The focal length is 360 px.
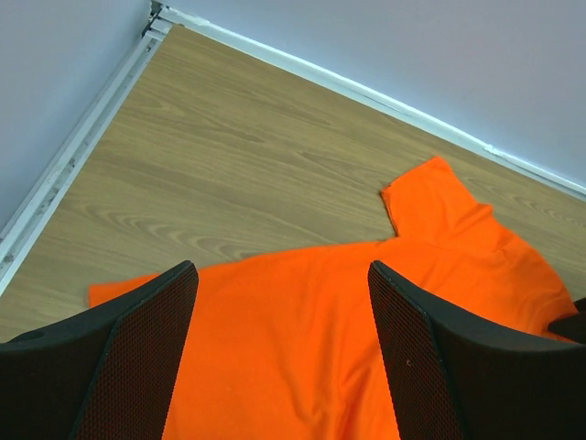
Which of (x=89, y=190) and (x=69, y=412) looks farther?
(x=89, y=190)

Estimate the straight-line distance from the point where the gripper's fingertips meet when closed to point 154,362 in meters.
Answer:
0.062

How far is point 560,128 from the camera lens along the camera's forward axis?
0.590m

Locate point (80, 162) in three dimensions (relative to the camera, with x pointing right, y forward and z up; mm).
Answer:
(-240, 396, 70)

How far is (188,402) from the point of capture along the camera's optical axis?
32.4 centimetres

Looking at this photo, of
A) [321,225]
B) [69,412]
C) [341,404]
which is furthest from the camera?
[321,225]

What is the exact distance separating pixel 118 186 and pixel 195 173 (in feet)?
0.278

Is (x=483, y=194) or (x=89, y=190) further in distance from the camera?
(x=483, y=194)

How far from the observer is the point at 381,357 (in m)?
0.402

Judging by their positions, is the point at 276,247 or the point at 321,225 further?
the point at 321,225

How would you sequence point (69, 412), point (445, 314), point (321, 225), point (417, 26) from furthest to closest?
1. point (417, 26)
2. point (321, 225)
3. point (445, 314)
4. point (69, 412)

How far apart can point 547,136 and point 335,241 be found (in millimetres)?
447

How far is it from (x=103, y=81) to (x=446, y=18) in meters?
0.468

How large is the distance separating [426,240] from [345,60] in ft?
1.003

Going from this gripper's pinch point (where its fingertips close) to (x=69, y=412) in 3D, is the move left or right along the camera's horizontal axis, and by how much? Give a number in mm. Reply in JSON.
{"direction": "left", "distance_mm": 37}

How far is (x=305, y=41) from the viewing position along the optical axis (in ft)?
1.800

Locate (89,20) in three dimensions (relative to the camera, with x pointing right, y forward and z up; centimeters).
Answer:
(-23.3, 39.9, 23.0)

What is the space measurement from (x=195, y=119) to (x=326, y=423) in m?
0.383

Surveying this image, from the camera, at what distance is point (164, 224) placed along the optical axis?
1.270 ft

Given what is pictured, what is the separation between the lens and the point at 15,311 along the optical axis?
1.021 feet

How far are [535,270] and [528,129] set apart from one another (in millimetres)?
242

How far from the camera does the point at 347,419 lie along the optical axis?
36.4cm

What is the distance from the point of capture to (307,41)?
0.548 metres

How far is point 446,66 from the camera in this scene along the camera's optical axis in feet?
1.763

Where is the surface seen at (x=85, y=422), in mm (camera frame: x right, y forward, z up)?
(-43, 73, -41)

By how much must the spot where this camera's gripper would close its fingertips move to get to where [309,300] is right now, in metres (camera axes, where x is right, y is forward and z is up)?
(0.022, 0.253, -0.068)

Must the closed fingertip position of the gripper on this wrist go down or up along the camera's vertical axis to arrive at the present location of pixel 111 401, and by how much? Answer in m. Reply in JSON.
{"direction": "down", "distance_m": 0.024}
